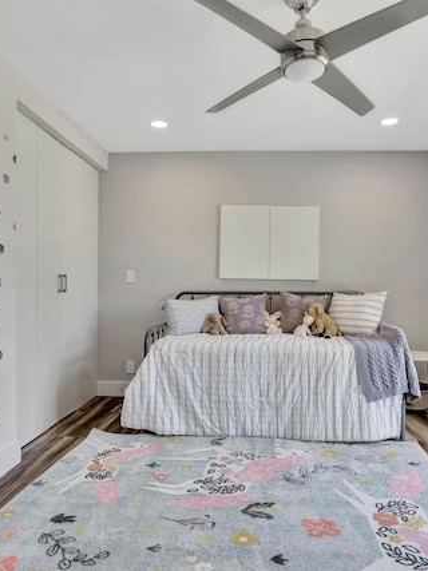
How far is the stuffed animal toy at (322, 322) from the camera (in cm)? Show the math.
Edges: (311, 303), (338, 336)
Physical size ≈ 34.5 cm
Apparent size = √((338 - 311)² + (336 - 303)²) = 43 px
Focal length ≈ 360 px
Distance = focal length · physical size / apparent size = 360 · 34.5 / 43 = 288.8 cm
